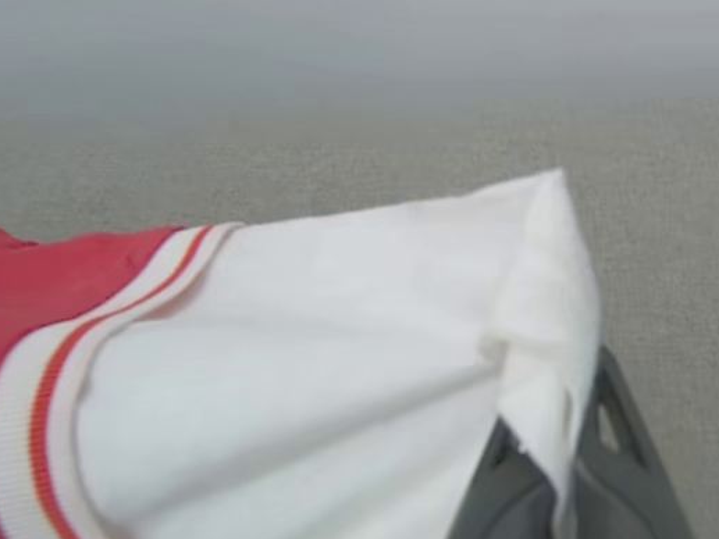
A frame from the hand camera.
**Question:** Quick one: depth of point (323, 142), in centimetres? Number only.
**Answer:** 40.1

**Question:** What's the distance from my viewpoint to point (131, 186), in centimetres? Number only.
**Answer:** 41.1

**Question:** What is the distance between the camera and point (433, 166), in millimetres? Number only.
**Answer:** 367

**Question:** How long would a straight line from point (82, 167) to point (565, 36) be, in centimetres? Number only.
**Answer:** 34.5

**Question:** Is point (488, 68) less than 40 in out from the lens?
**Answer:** yes

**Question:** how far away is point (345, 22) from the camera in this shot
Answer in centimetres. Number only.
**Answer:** 56.7

